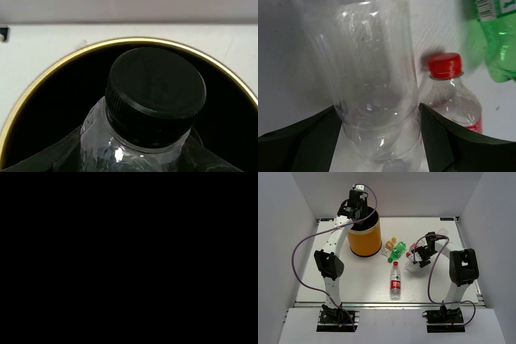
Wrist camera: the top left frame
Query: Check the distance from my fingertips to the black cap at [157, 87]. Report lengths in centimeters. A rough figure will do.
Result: 7 cm.
